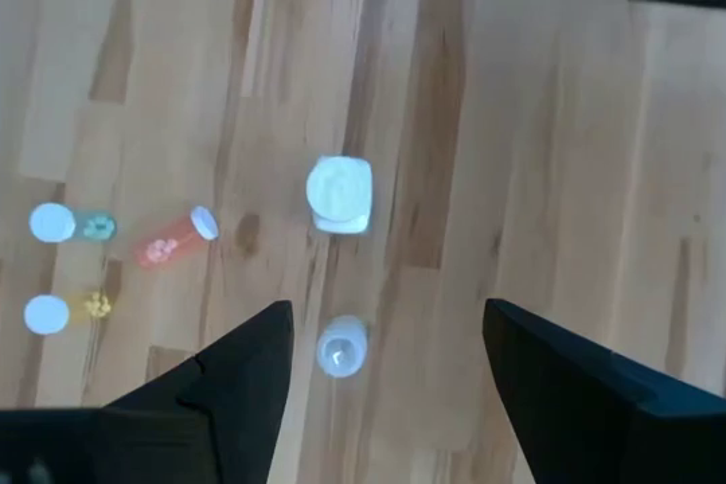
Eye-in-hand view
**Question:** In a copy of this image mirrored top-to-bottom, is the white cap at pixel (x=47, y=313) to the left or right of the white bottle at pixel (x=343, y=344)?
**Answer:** Left.

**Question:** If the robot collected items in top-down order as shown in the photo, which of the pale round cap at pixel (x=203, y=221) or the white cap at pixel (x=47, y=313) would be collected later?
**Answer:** The white cap.

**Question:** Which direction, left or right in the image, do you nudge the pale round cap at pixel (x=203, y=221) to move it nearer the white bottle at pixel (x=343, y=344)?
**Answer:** Right.

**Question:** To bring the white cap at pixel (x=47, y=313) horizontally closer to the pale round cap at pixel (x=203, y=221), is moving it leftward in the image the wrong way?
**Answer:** Yes.

